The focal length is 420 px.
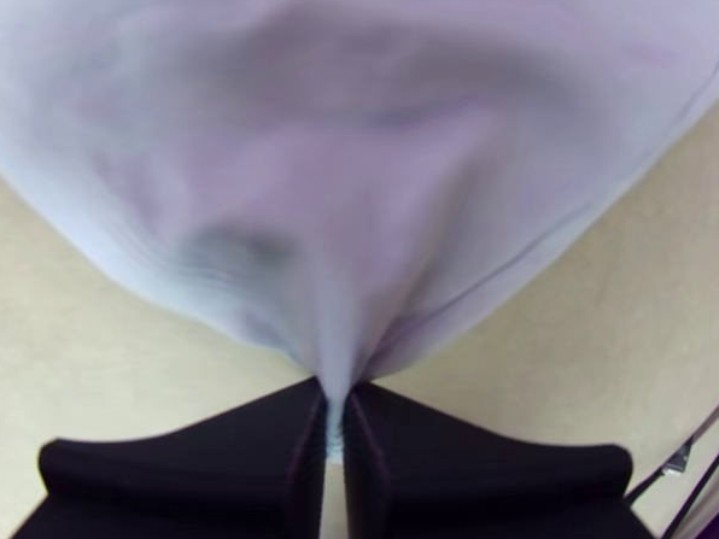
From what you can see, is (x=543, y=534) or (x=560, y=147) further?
(x=560, y=147)

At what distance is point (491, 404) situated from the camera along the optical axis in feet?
0.442

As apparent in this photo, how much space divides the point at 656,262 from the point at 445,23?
0.383 ft

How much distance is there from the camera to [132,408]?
108 mm

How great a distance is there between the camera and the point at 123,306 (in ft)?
0.316

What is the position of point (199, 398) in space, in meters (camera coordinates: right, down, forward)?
(-0.046, 0.038, 0.111)

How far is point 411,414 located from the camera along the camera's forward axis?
0.238 ft

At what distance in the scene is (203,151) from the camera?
0.293 ft

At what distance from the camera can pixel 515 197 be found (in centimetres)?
10.9

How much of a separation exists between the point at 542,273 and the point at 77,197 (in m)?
0.131

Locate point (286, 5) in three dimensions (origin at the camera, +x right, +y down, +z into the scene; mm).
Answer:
(-15, -59, 78)

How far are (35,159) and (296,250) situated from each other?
7.2 centimetres

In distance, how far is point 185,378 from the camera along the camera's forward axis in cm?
10.7

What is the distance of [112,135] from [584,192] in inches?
5.11

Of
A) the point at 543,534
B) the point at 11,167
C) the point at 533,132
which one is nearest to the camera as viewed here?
the point at 543,534

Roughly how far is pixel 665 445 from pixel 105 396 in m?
0.290

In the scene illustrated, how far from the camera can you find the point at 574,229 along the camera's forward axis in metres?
0.116

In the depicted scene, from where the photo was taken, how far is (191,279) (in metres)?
0.097

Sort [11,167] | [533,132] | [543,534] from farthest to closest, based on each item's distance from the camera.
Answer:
1. [533,132]
2. [11,167]
3. [543,534]

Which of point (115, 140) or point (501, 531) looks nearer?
point (501, 531)

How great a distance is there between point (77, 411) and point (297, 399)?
8.1 cm

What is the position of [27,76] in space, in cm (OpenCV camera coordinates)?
(-8.1, -4.9, 7.0)

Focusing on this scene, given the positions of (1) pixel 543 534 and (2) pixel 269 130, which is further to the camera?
(2) pixel 269 130
